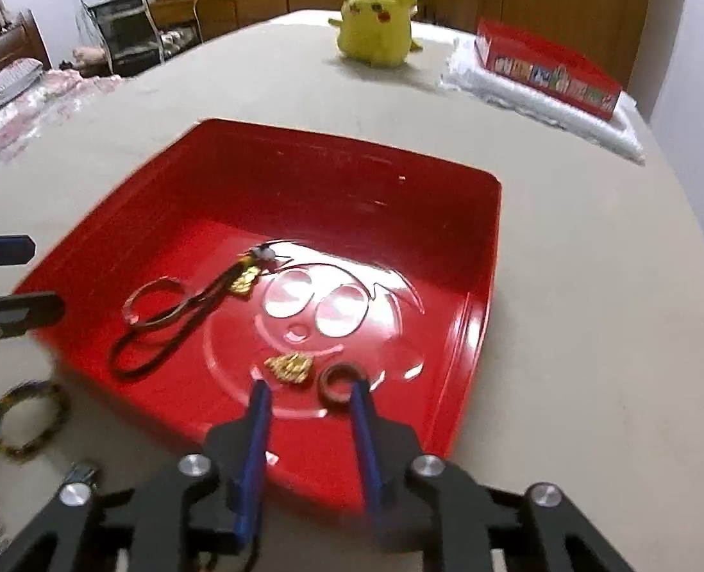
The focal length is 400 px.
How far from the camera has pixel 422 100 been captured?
19.83 inches

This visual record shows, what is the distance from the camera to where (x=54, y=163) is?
1.277ft

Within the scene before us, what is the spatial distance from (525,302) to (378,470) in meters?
0.234

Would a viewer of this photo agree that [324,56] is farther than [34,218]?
Yes

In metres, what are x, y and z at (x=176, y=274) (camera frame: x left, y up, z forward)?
(0.131, 0.009, 0.273)

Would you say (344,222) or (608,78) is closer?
(344,222)

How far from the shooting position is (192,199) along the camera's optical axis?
12.52 inches

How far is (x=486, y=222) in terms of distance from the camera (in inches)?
10.30

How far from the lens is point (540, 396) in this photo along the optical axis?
0.225 metres

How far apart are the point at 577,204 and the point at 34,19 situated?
9.944ft

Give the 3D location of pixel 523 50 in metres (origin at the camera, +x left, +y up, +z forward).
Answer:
(-0.283, 0.374, 0.504)

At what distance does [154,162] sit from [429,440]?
10.75 inches

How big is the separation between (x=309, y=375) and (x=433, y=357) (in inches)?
3.07

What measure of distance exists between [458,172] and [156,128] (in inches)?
15.13

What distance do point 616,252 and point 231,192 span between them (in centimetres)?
37.3

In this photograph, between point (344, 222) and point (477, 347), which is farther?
point (344, 222)

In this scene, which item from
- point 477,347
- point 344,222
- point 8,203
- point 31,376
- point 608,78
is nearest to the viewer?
point 477,347

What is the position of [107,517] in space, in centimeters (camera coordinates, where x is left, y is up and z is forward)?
(4.8, -4.7, 5.7)

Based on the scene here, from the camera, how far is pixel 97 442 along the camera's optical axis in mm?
184

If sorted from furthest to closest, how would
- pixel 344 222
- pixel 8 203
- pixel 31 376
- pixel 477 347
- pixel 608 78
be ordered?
1. pixel 608 78
2. pixel 8 203
3. pixel 344 222
4. pixel 31 376
5. pixel 477 347

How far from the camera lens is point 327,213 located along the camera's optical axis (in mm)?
316

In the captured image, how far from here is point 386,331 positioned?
0.252m

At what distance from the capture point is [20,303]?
0.425ft
